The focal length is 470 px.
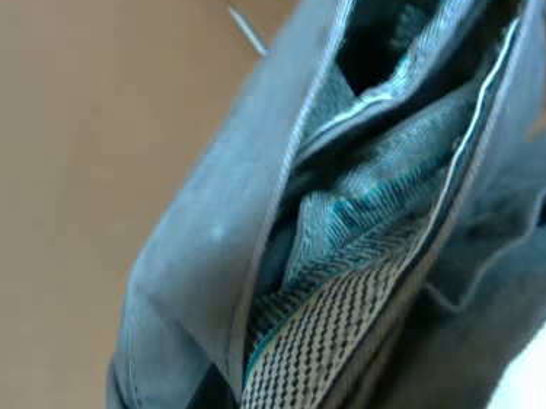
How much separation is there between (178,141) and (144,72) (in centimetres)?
5.6

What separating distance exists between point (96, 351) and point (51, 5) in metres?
0.22

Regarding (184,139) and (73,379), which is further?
(184,139)

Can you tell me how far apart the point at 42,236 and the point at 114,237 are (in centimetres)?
5.1

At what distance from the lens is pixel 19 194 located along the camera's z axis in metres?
0.26

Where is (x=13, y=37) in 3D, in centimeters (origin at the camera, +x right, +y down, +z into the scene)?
(-13.4, -8.6, 24.6)

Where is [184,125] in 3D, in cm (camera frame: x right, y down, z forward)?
(-6.6, -5.9, 35.7)

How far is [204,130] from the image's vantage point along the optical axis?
376 mm

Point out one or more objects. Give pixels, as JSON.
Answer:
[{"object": "stiffer waistband", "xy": [319, 319]}, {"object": "shorts", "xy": [395, 248]}]

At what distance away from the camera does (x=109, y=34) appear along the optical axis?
0.962 ft

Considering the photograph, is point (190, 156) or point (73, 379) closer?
point (73, 379)

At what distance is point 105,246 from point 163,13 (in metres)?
0.16

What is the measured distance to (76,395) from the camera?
1.019ft

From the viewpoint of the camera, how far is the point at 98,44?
0.29m

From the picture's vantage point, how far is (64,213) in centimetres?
28.6

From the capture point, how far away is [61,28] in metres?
0.27

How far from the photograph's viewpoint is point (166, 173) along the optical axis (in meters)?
0.35
